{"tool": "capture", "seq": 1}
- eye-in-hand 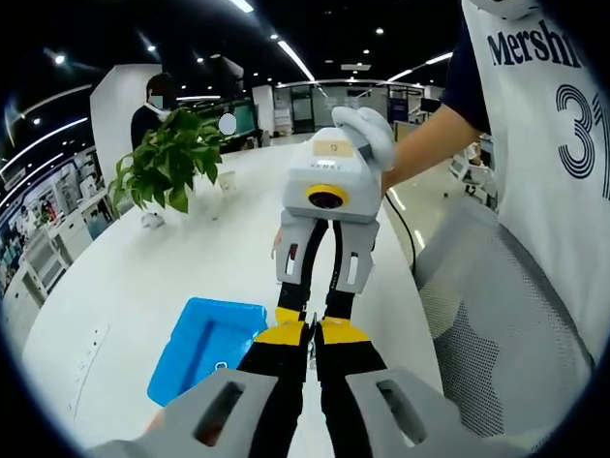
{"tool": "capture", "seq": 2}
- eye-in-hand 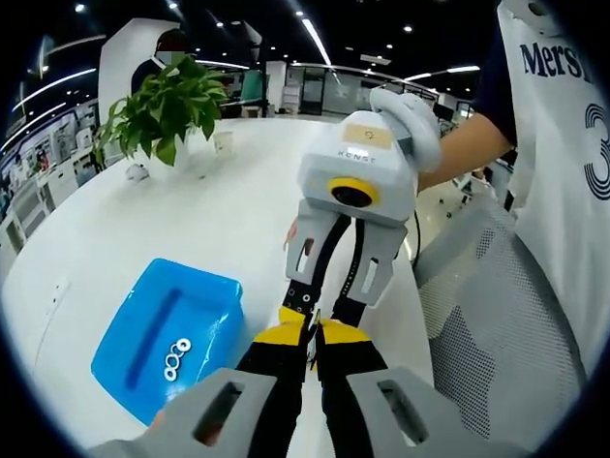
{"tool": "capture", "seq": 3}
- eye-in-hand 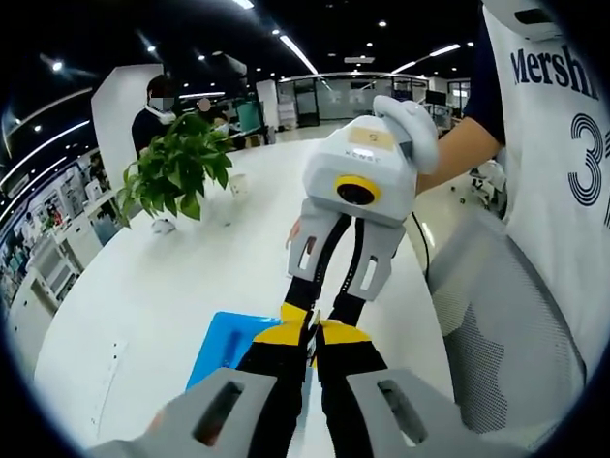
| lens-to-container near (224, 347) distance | 25.9 cm. |
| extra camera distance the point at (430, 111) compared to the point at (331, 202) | 367.7 cm. |
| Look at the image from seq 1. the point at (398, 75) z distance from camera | 431.5 cm. |
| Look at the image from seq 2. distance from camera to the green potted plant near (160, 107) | 28.7 cm. |
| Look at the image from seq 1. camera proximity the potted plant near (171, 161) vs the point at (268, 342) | The point at (268, 342). |
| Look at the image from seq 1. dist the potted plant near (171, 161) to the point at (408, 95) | 669.8 cm. |
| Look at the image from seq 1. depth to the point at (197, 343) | 23.4 cm. |
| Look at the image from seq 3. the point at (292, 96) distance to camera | 541.1 cm. |
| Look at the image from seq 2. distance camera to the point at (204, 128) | 45.0 cm. |
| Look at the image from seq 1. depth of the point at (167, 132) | 42.3 cm. |
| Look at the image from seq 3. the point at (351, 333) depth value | 9.1 cm. |
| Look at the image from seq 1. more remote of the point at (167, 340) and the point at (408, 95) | The point at (408, 95). |
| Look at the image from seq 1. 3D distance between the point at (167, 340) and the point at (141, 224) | 59.9 cm. |
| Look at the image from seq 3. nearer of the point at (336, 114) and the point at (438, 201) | The point at (438, 201). |
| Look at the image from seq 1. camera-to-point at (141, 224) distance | 61.7 cm. |
